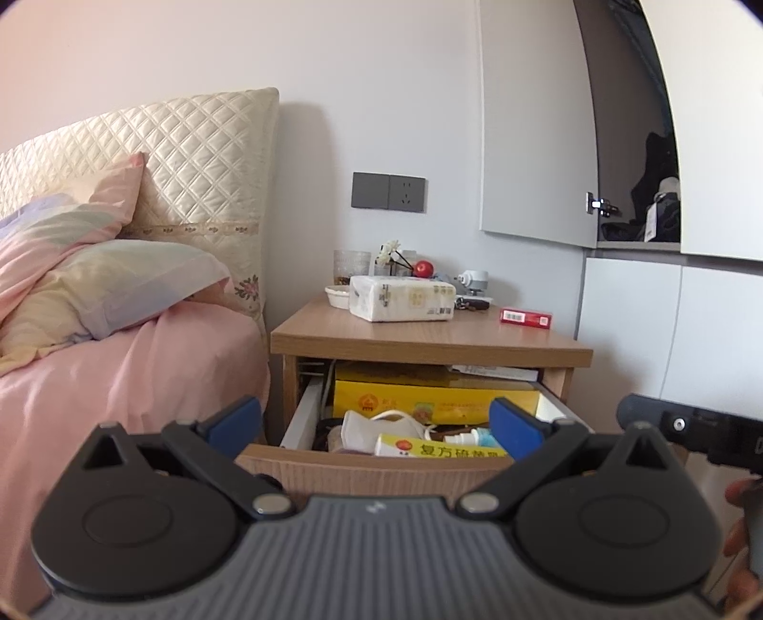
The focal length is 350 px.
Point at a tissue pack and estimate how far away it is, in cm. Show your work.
Position in the image: (402, 298)
Endpoints: (348, 298), (454, 301)
Apparent span = √((454 − 348)² + (301 − 298)²) = 106 px
True span ≈ 15.8 cm
Depth = focal length × true span / apparent span = 350 × 15.8 / 106 = 52.2 cm
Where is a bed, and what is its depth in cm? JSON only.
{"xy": [119, 382], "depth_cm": 25.5}
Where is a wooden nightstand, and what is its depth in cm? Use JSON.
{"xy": [429, 341], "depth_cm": 39.2}
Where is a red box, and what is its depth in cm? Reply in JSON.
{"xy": [526, 317], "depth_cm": 52.9}
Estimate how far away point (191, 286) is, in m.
0.473
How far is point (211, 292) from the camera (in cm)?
65.8
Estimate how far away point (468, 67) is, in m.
0.740
